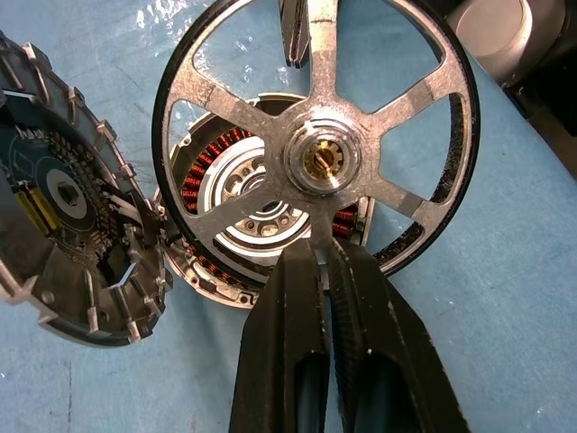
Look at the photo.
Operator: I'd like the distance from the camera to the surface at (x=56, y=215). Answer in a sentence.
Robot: Along the camera's viewing axis, the surface at (x=56, y=215) is 9.4 centimeters out.
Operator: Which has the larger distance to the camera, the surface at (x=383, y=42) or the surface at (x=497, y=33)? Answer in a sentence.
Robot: Out of the surface at (x=383, y=42) and the surface at (x=497, y=33), the one further from the camera is the surface at (x=497, y=33).
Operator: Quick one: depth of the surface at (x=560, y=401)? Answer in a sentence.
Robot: The surface at (x=560, y=401) appears at a camera distance of 13.5 centimeters.
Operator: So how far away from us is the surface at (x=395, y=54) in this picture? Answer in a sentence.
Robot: The surface at (x=395, y=54) lies at roughly 20.0 centimeters from the camera.
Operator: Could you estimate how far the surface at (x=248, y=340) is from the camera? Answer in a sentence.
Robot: The estimated depth of the surface at (x=248, y=340) from the camera is 6.6 centimeters.
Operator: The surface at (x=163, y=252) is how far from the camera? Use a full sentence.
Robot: The camera's distance to the surface at (x=163, y=252) comes out to 14.1 centimeters.
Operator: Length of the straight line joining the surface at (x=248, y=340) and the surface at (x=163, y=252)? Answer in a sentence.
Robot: Measured in 3D, the distance from the surface at (x=248, y=340) to the surface at (x=163, y=252) is 8.7 centimeters.
